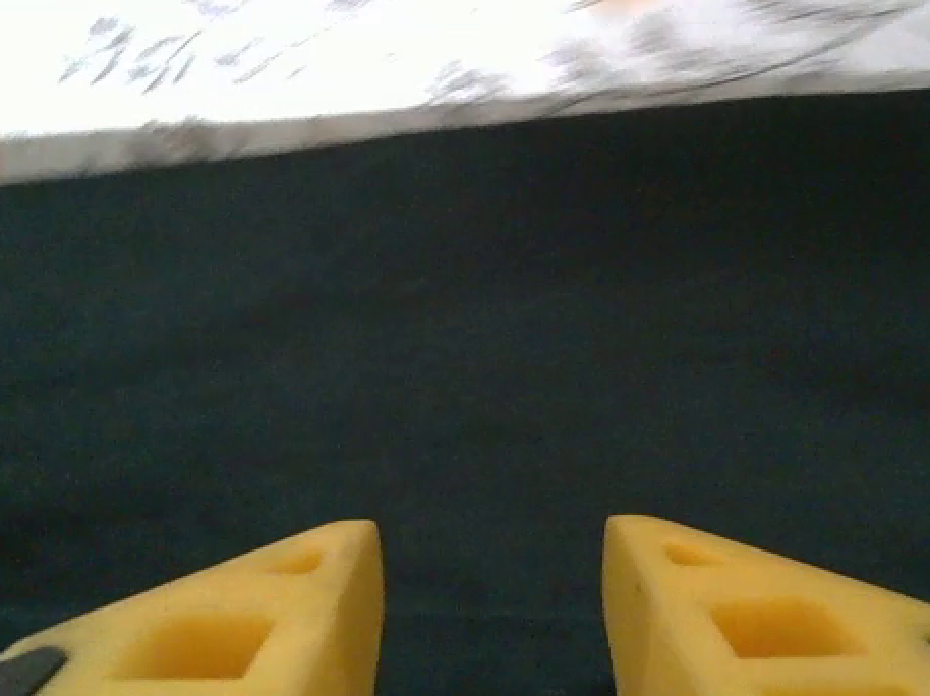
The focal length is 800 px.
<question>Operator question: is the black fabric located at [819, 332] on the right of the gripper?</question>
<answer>Yep</answer>
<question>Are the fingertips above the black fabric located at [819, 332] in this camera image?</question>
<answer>Nope</answer>
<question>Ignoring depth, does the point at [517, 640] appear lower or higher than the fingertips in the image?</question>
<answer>Lower</answer>
